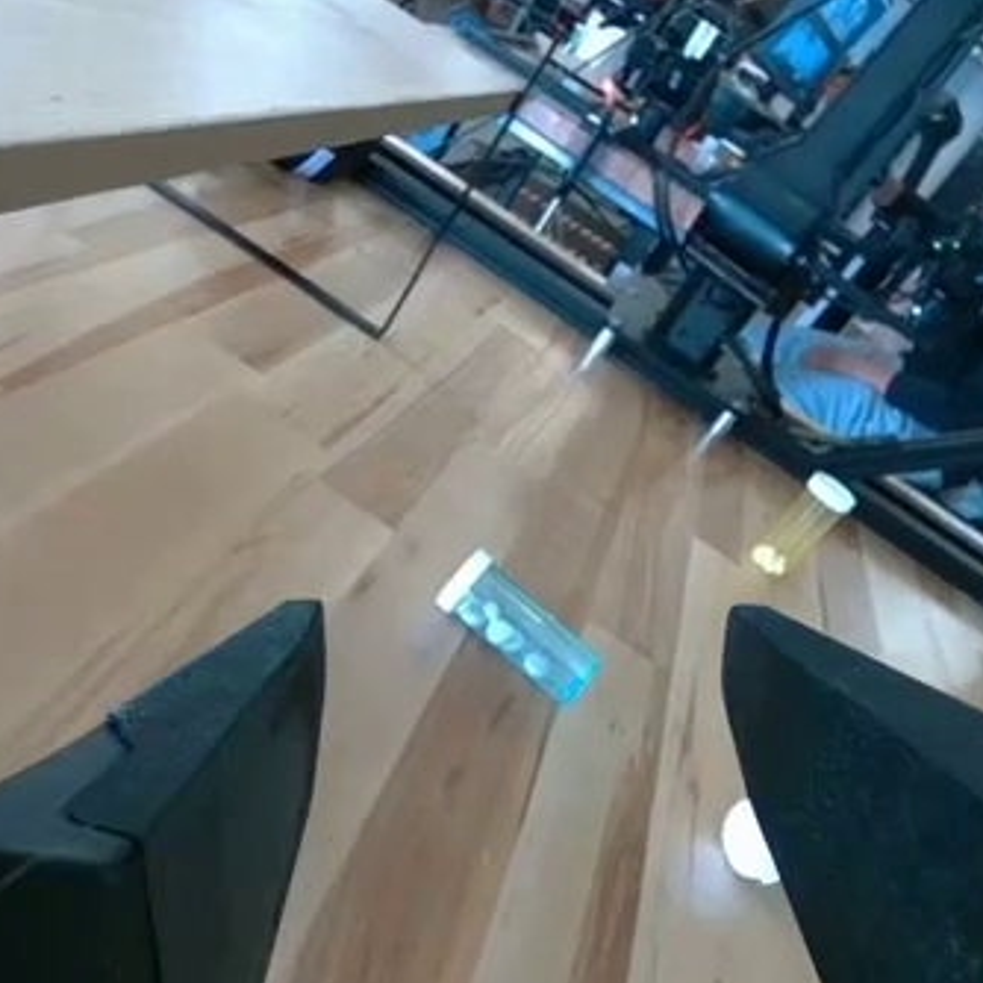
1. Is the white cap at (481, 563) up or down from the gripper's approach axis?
down
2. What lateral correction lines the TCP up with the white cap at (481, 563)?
0.2 cm left
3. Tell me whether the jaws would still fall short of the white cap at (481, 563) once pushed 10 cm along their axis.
yes
